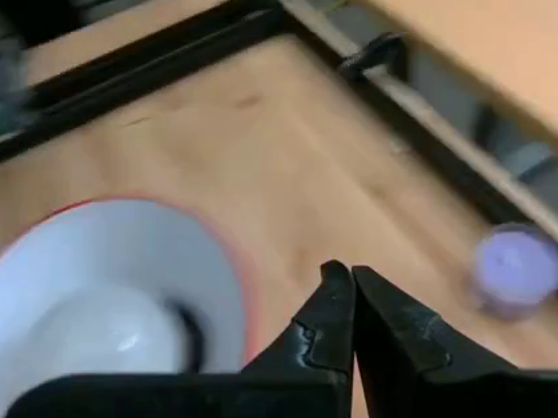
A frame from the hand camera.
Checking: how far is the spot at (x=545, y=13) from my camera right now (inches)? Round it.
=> 19
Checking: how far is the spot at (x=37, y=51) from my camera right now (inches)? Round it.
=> 22
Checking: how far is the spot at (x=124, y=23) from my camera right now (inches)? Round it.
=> 22
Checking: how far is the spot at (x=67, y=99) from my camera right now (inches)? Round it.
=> 19
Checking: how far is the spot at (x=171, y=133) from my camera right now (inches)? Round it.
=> 17
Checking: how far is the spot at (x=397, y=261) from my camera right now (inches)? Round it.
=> 12
